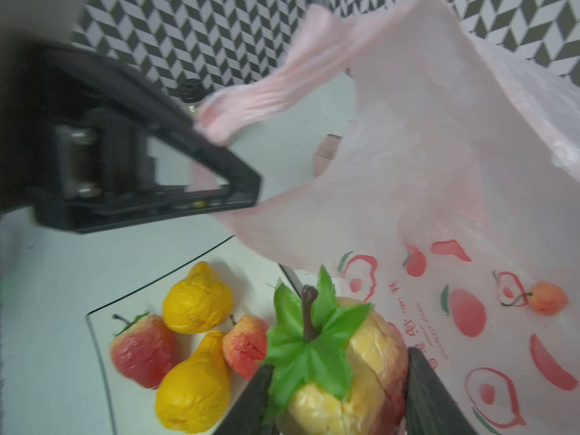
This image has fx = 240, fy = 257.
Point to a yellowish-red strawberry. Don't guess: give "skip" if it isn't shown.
[370, 361]

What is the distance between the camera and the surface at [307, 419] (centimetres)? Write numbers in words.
Seven centimetres

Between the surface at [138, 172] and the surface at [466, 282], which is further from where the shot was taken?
The surface at [466, 282]

